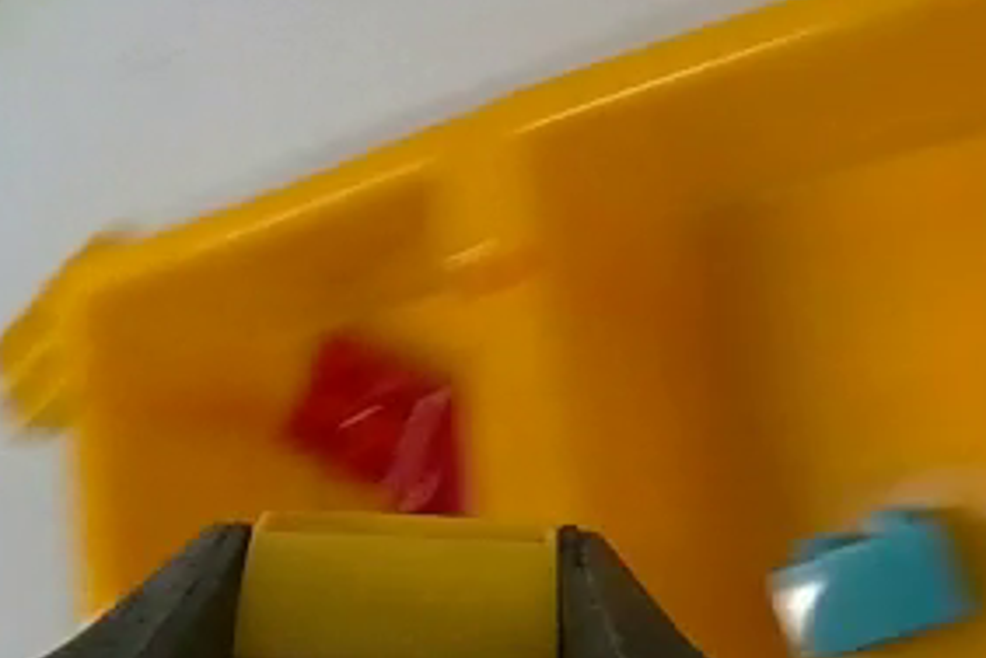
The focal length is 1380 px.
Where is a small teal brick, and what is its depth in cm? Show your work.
Pixel: (886, 582)
Opposite edges: (777, 612), (957, 555)
Apparent size = sqrt((957 - 777)^2 + (612 - 555)^2) = 189 px
Physical size ≈ 3.6 cm
Distance from the camera = focal length * physical size / apparent size = 1380 * 3.6 / 189 = 26.3 cm
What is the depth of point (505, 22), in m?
0.36
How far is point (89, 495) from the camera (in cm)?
31.7
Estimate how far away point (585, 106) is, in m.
0.26
